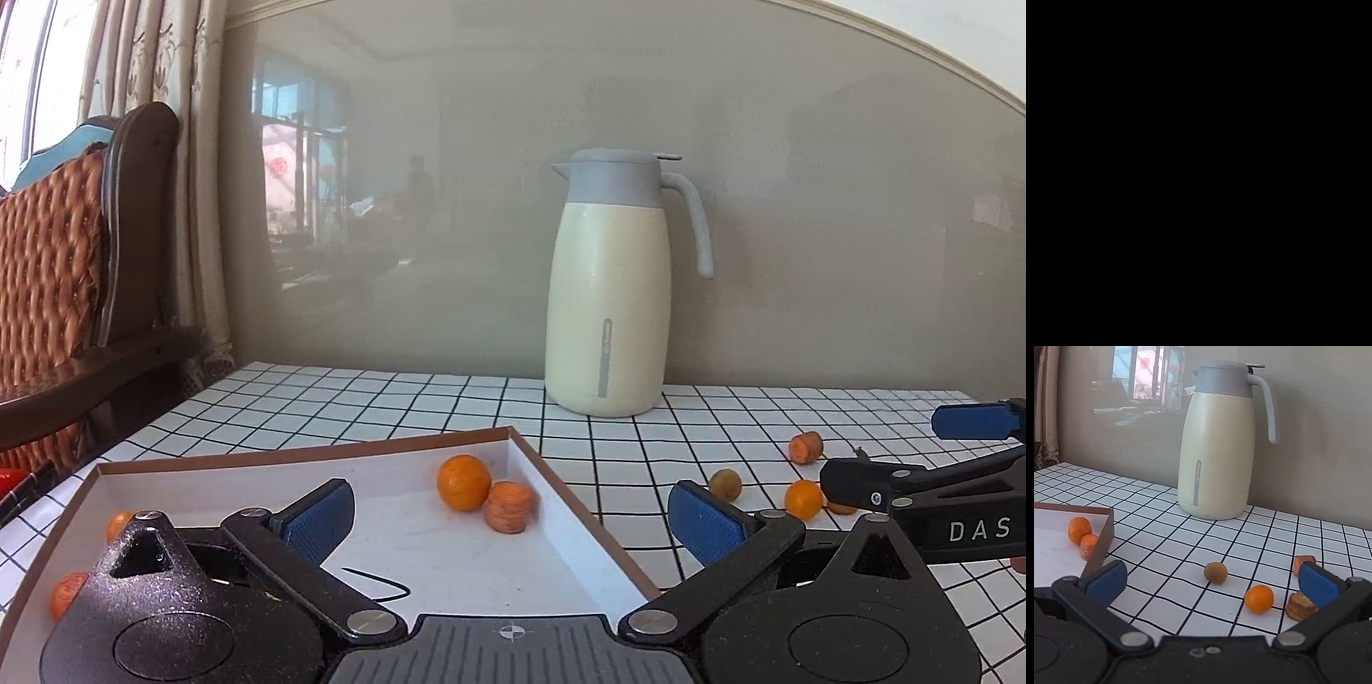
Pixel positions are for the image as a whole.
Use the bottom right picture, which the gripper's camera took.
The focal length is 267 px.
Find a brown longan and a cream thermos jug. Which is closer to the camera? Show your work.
Brown longan: at (1215, 572), depth ≈ 30.5 cm
Cream thermos jug: at (1219, 443), depth ≈ 42.3 cm
Compare the depths: 30.5 < 42.3
Closer to the camera: brown longan
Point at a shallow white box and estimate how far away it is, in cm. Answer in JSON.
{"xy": [1105, 539], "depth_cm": 33.0}
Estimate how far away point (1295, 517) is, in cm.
51.7
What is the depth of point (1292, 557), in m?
0.383
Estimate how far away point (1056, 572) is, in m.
0.281
